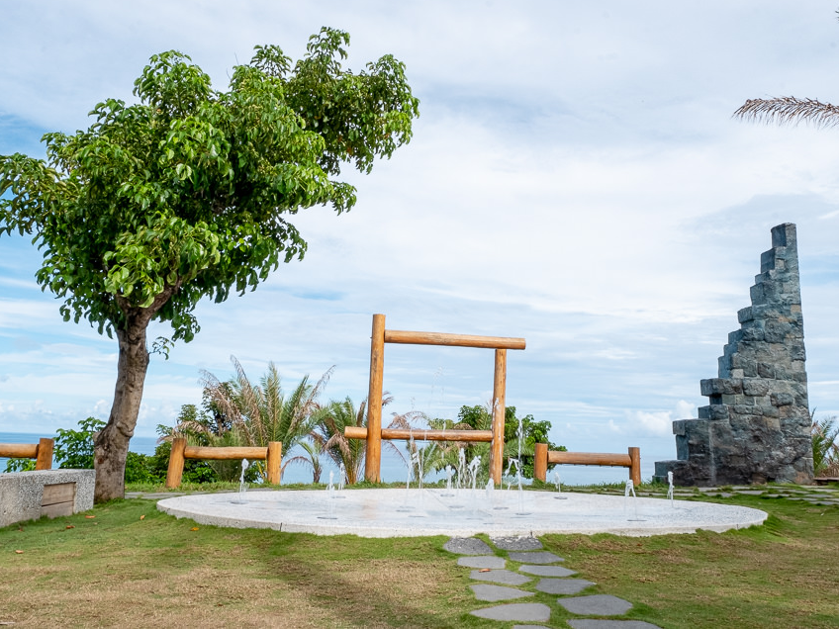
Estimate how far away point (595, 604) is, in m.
3.268
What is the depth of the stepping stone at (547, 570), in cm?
392.4
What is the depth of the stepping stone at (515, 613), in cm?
312.1
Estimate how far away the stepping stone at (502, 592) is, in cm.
344.7
